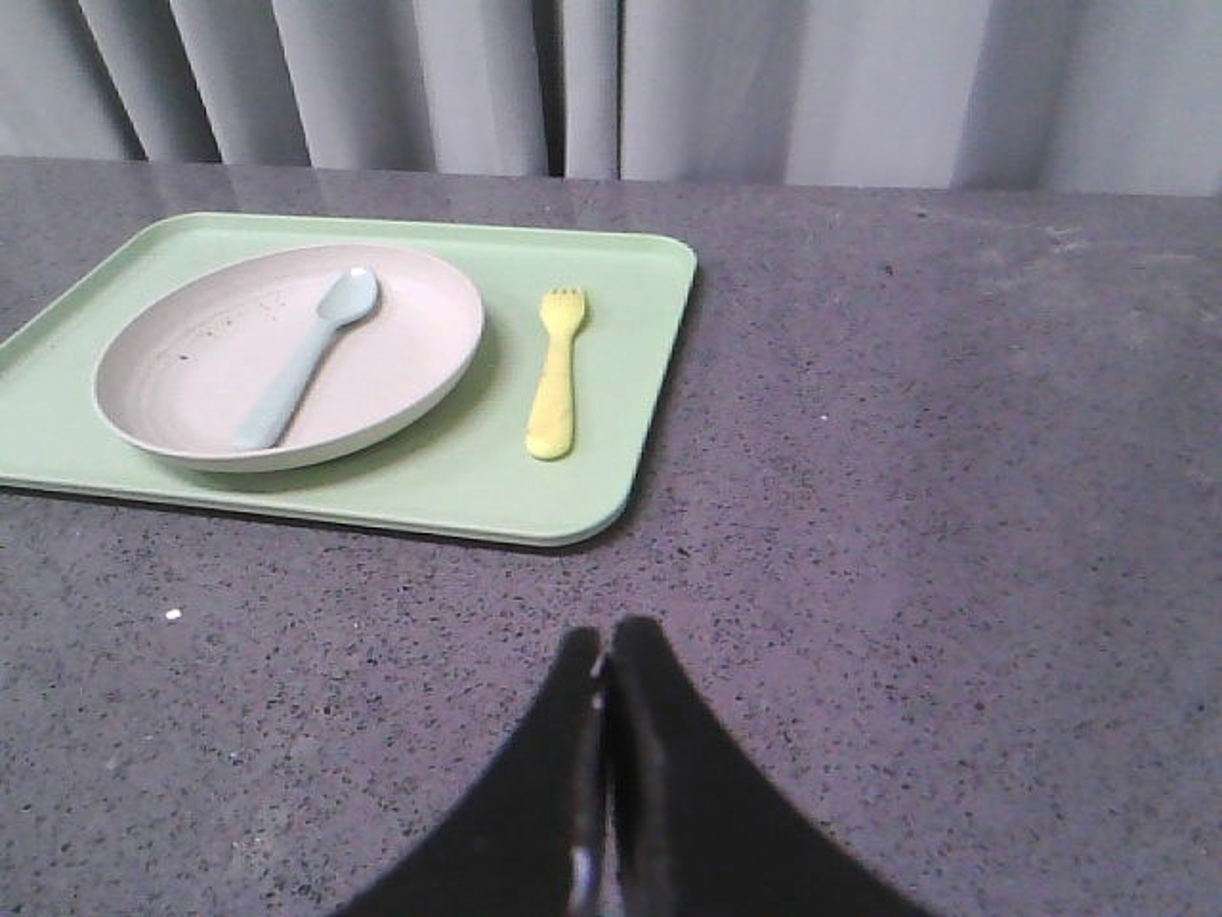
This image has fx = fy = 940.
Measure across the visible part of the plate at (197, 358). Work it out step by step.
True span ≈ 19.2 cm
Edges: (97, 407), (481, 311)
Span in the image = √((481 - 97)² + (407 - 311)²) = 396 px
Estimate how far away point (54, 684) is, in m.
0.364
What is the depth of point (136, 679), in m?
0.363
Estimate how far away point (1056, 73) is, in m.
0.599
